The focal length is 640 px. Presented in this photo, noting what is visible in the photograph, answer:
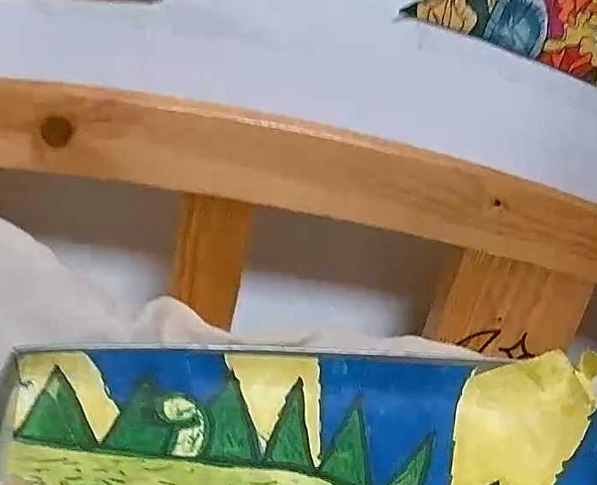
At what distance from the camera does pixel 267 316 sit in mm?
446

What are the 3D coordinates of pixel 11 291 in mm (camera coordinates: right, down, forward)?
(-160, 24, 332)

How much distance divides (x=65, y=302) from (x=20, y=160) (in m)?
0.095

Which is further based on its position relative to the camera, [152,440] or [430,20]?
[430,20]

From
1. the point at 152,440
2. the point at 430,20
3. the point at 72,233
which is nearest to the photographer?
the point at 152,440

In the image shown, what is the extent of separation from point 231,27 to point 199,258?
6.35 inches

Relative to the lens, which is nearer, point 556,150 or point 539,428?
point 539,428

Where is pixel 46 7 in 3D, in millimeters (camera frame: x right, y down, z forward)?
(-166, -169, 396)

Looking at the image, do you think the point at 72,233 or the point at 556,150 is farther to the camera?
the point at 556,150

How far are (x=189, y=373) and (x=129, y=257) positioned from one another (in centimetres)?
10.5

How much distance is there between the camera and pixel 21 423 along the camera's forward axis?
1.016 ft

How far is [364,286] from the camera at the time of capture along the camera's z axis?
0.453 metres

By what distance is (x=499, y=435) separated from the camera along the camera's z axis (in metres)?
0.365

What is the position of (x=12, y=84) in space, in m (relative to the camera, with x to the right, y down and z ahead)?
(-0.168, -0.102, 0.352)

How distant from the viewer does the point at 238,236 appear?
0.402 m

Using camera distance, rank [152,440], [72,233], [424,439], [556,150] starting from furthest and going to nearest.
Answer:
[556,150] > [72,233] > [424,439] > [152,440]

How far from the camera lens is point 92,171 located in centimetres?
37.1

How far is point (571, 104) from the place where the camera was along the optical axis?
0.469m

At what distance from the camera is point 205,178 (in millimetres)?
383

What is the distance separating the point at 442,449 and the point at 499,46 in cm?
29.2

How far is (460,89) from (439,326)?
0.574 ft

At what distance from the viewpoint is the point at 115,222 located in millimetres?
398

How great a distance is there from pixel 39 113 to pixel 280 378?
8.39 inches
